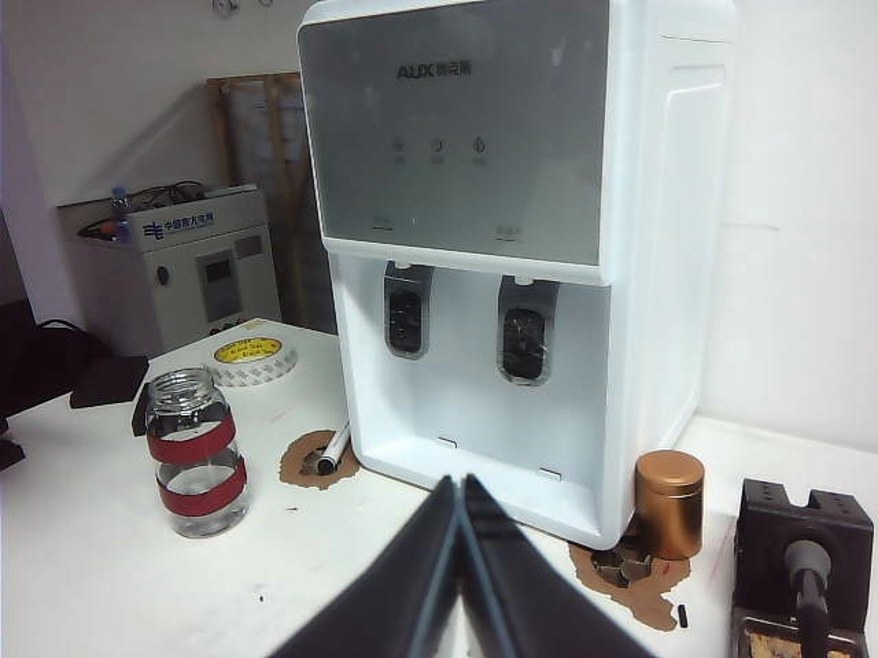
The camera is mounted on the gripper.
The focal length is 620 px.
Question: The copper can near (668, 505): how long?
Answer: roughly 7.7 centimeters

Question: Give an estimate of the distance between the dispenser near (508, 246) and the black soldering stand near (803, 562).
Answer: roughly 24.5 centimeters

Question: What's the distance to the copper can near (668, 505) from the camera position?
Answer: roughly 44.1 centimeters

